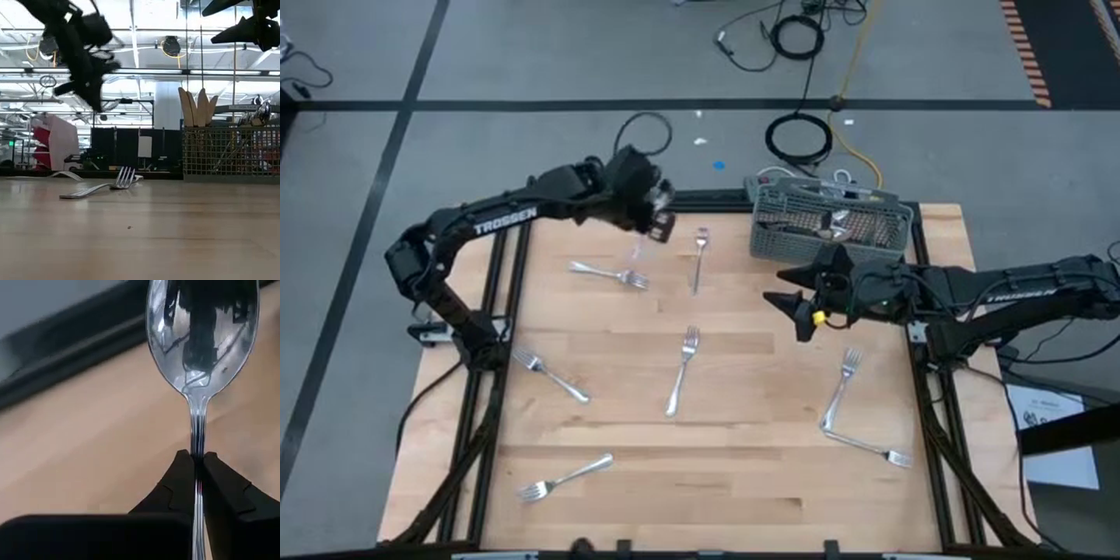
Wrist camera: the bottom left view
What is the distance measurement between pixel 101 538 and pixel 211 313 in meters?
0.083

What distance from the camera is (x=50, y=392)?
262 millimetres

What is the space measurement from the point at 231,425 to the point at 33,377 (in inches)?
7.95

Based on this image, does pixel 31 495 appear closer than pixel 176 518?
No

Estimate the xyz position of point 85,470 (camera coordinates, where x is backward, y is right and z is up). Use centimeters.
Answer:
(-25.2, -5.1, -4.9)

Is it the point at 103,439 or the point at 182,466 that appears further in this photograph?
the point at 103,439

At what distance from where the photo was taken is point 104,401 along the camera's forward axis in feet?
0.863

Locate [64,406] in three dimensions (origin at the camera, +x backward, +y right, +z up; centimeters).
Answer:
(-26.1, -7.3, 1.3)

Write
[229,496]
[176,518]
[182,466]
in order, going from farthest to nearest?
[182,466] > [229,496] > [176,518]

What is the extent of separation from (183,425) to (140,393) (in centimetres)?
5.6

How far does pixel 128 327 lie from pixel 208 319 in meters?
0.181

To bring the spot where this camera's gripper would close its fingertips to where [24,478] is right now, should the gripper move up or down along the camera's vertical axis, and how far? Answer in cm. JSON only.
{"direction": "down", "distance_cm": 3.5}

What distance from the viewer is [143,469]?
0.254 metres

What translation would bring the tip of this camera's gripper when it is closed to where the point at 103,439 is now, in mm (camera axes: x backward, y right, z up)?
(-151, -61, 0)

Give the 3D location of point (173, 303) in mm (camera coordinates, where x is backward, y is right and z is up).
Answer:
(-91, 12, 42)

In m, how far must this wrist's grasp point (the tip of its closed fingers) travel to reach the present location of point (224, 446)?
0.167

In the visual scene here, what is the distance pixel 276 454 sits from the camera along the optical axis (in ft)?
0.856

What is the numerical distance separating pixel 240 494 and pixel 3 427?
0.806 ft

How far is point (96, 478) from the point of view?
0.825 feet

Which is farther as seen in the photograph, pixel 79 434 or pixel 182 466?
pixel 79 434

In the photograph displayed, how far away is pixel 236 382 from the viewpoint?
27.2 cm

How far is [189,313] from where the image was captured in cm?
9.1

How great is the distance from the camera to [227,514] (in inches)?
2.57

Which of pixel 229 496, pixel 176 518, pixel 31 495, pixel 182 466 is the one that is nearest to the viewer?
pixel 176 518

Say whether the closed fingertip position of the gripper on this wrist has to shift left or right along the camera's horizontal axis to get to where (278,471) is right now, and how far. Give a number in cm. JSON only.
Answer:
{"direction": "right", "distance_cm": 12.6}

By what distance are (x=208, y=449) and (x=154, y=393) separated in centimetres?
8.3

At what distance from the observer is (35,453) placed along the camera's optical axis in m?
0.253
